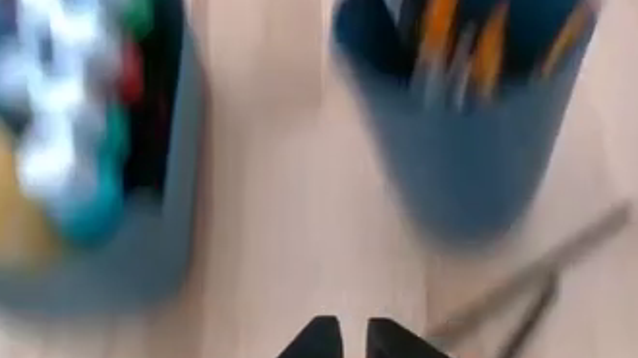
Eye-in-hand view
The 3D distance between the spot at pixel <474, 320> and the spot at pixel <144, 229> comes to 15.2 centimeters.
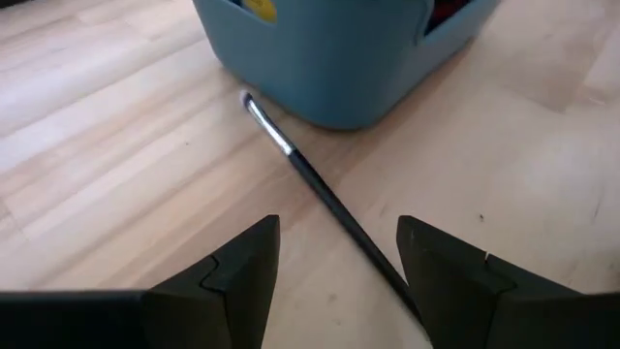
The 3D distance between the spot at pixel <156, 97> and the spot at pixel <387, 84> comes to 12.6 centimeters.
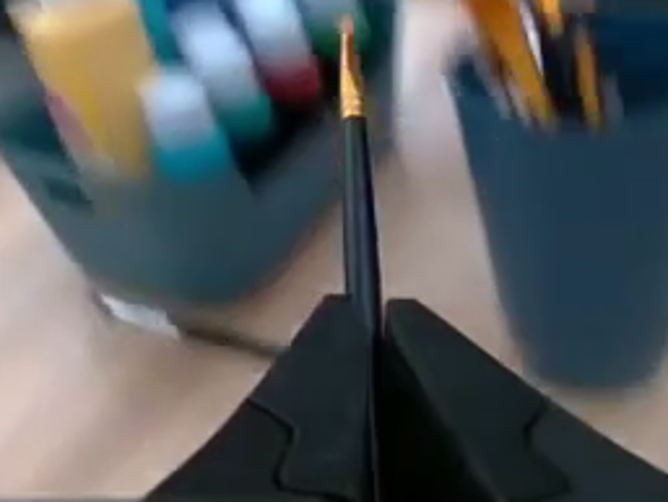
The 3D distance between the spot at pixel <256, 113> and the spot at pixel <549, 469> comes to 32.6 centimeters.
